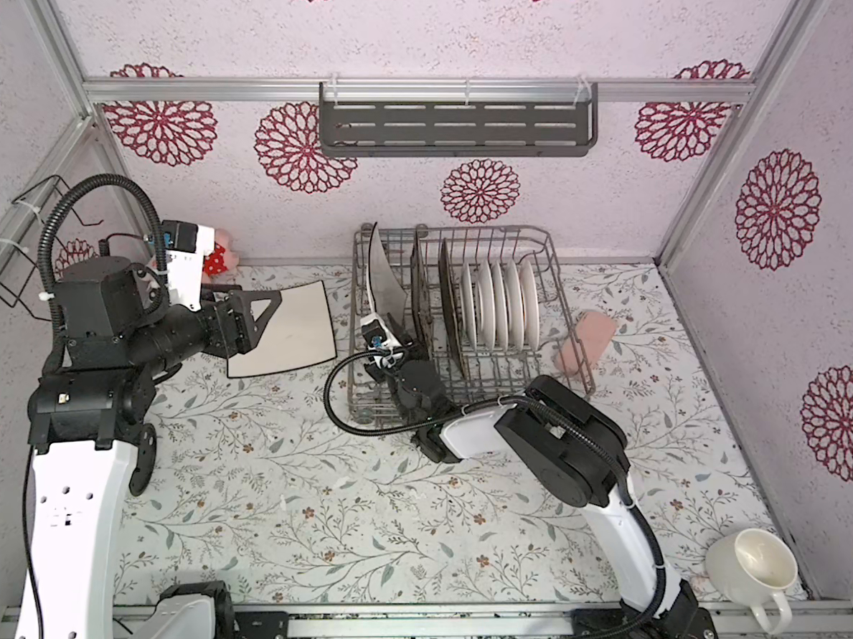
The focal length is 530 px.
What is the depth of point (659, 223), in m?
1.207
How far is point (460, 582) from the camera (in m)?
0.803
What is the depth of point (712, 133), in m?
1.041
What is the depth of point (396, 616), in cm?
78.4
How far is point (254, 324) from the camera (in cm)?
60.1
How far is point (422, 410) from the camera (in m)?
0.793
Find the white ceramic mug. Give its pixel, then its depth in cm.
(755, 566), 81.6 cm
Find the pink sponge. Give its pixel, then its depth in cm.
(594, 330), 109.6 cm
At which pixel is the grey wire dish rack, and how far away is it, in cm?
(481, 349), 107.7 cm
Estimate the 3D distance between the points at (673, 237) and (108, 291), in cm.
117.3
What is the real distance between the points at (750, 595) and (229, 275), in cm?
110.5
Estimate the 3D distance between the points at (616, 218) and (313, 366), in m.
0.753
